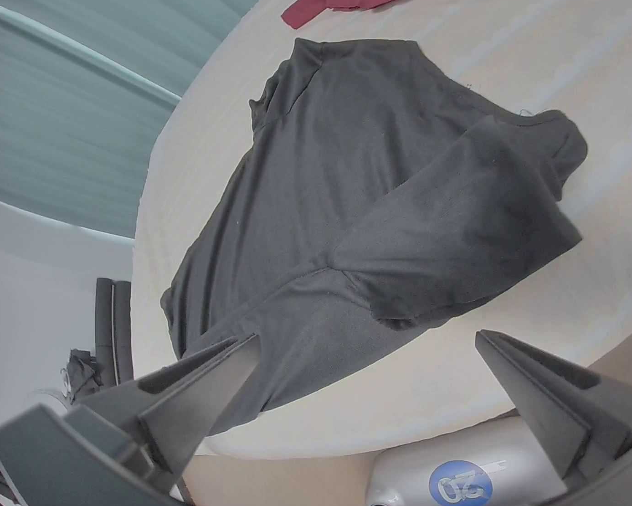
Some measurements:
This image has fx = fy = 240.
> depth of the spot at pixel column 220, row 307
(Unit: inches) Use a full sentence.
Along the camera's viewing axis, the spot at pixel column 220, row 307 is 12.7 inches out.
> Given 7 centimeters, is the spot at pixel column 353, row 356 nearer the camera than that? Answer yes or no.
no
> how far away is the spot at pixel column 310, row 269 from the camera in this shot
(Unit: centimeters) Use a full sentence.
The distance between the lens and the spot at pixel column 310, row 269 is 22.0 centimeters.
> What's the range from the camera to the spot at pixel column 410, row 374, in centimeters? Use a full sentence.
Seen from the camera, the spot at pixel column 410, row 374 lies at a depth of 15.3 centimeters.
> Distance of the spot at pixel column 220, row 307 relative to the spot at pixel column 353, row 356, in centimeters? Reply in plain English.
Straight-line distance, the spot at pixel column 353, row 356 to the spot at pixel column 220, row 307: 21.4 centimeters.
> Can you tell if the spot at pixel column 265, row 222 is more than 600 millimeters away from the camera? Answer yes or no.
no
